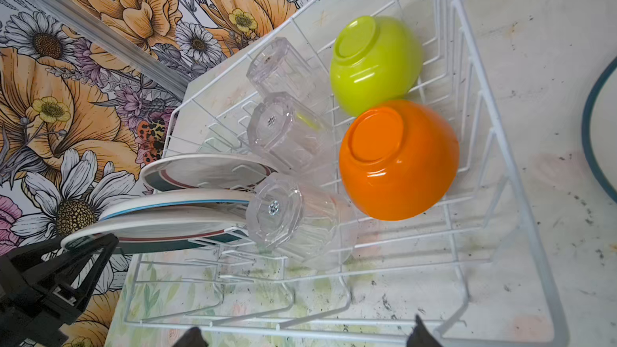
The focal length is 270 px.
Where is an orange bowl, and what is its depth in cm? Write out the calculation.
Position in the image: (396, 160)
Edge pixels: (373, 107), (425, 211)
Apparent size = √((425 - 373)² + (211 - 107)²) = 116 px
Real size ≈ 10.0 cm
Depth = focal length × real size / apparent size = 270 × 10.0 / 116 = 23.3 cm
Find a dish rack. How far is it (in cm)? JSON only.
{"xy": [253, 299], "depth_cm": 37.7}
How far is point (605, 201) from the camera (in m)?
0.190
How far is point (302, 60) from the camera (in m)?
0.338
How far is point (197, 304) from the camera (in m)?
0.455
